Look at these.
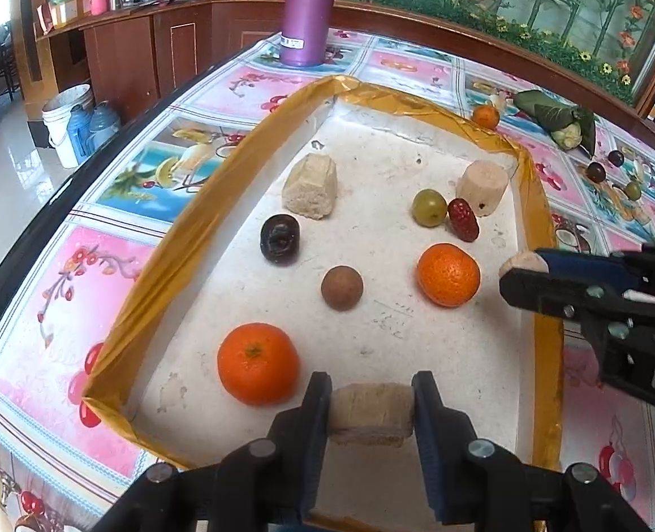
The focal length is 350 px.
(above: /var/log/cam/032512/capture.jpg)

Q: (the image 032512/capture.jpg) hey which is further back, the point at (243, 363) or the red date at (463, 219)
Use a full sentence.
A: As for the point at (243, 363) and the red date at (463, 219), the farther away is the red date at (463, 219).
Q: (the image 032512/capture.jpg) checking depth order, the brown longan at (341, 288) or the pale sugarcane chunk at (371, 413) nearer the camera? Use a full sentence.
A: Of the pale sugarcane chunk at (371, 413) and the brown longan at (341, 288), the one nearer the lens is the pale sugarcane chunk.
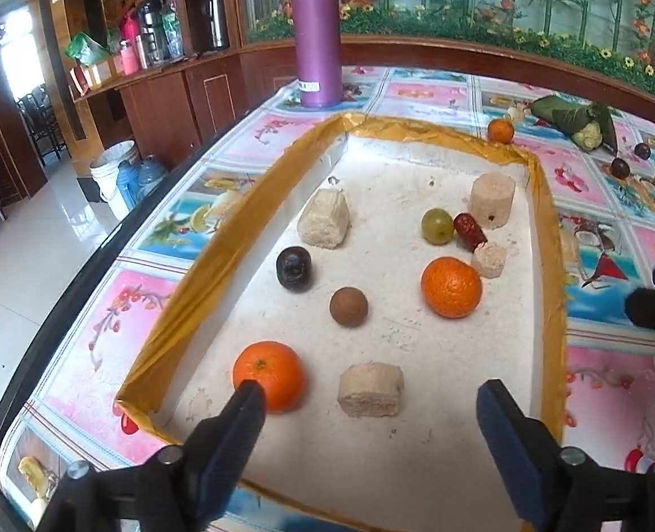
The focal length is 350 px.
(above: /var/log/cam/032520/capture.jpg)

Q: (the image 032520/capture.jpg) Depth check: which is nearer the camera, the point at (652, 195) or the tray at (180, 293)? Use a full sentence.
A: For the point at (652, 195) versus the tray at (180, 293), closer to the camera is the tray at (180, 293).
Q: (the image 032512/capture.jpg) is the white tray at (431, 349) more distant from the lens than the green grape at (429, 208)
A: Nope
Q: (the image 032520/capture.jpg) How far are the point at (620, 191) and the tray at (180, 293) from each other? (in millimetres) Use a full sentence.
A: The actual distance between the point at (620, 191) and the tray at (180, 293) is close to 424 mm.
